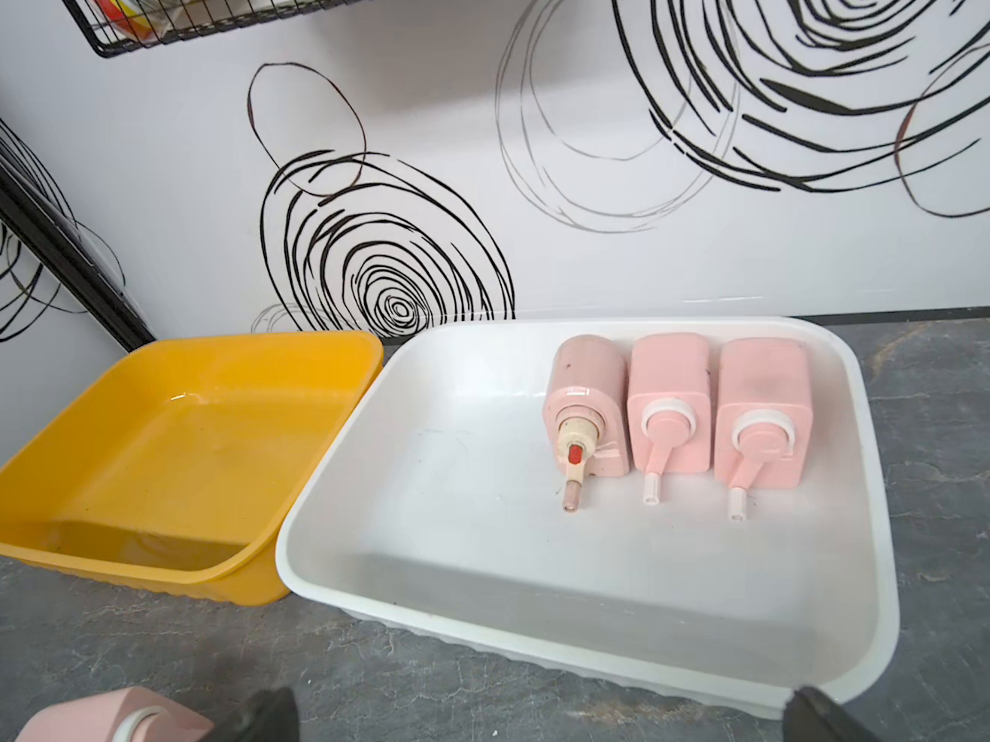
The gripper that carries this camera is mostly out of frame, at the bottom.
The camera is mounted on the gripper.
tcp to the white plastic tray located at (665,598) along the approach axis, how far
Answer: approximately 17.8 centimetres
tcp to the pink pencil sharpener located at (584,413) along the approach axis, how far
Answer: approximately 23.8 centimetres
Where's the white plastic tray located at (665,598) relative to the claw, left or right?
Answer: right
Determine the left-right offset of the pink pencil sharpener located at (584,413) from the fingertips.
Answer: 2.9 centimetres to the right
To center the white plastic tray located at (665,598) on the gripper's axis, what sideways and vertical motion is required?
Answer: 7.9 centimetres to the right, 14.6 centimetres down
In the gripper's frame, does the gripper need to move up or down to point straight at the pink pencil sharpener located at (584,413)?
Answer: down
